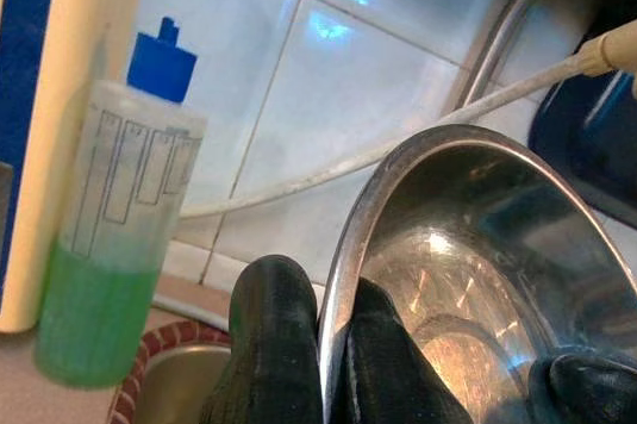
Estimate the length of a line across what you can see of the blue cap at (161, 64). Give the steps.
Real size ≈ 3.5 cm
Edges: (152, 93), (174, 26)
Size in the image = √((174 − 152)² + (93 − 26)²) = 71 px
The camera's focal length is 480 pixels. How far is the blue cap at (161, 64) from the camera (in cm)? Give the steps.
Depth = focal length × real size ÷ size in the image = 480 × 3.5 ÷ 71 = 23.7 cm
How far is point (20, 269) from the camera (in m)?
0.252
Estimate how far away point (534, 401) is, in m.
0.178
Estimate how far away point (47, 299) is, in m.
0.265
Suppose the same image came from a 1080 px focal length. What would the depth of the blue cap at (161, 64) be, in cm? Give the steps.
Depth = focal length × real size ÷ size in the image = 1080 × 3.5 ÷ 71 = 53.2 cm
